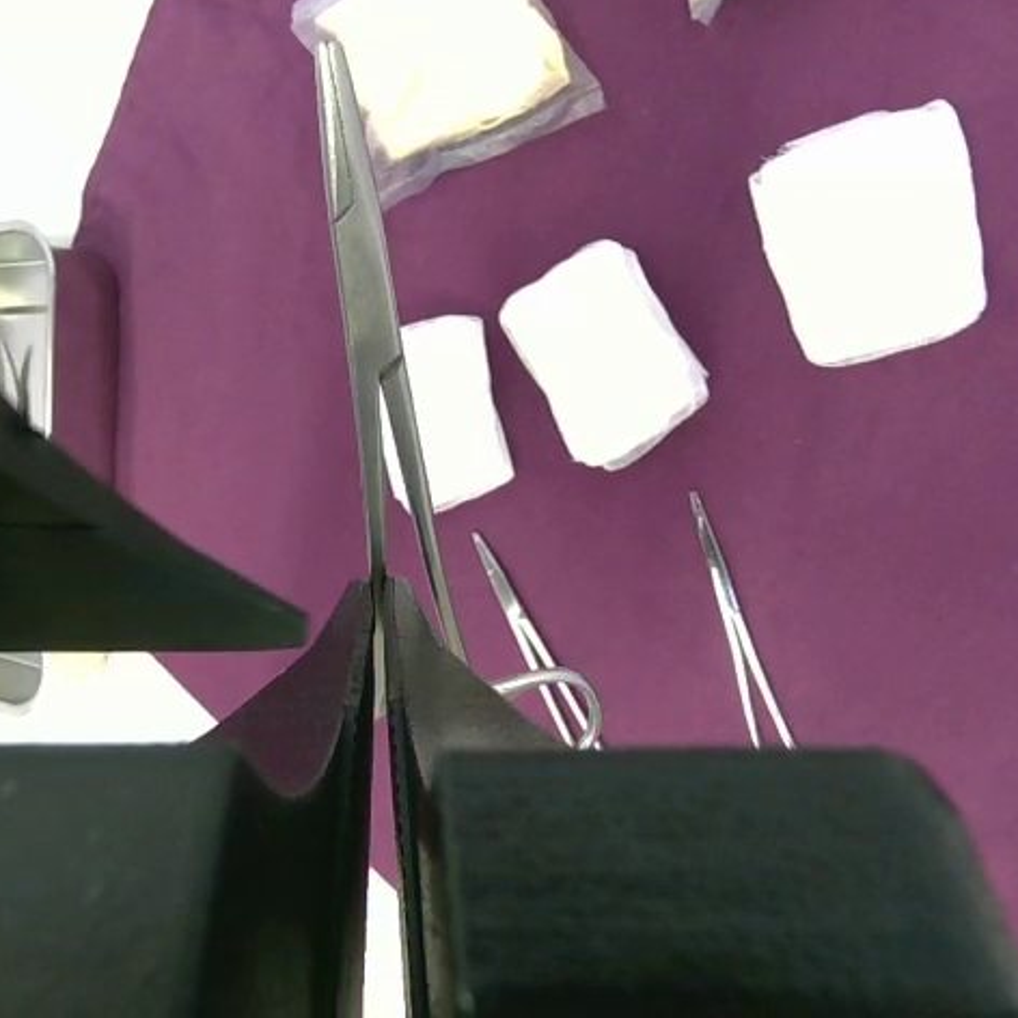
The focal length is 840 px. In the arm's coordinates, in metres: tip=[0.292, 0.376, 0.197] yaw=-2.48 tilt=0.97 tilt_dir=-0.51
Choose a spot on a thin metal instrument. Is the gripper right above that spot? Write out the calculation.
Thin metal instrument: at (749, 667)
Going straight down, the gripper lands at: (629, 553)
Error right in the image ≈ 0.040 m
Error up in the image ≈ -0.038 m
Image right, in the arm's axes = (cos(yaw), sin(yaw)) = (cos(-2.48), sin(-2.48)) = (-0.789, -0.614)
Image up, in the arm's axes = (-sin(yaw), cos(yaw)) = (0.614, -0.789)
Move = error right * image right + error up * image up = 0.040 * (-0.789, -0.614) + (-0.038) * (0.614, -0.789) = (-0.055, 0.005) m
New position = tip + move = (0.292, 0.376) + (-0.055, 0.005) = (0.237, 0.381) m
Distance to move = sqrt((-0.055)^2 + 0.005^2) = 0.055 m
Lined up (within 0.02 m)? 0.055 >= 0.02, so no
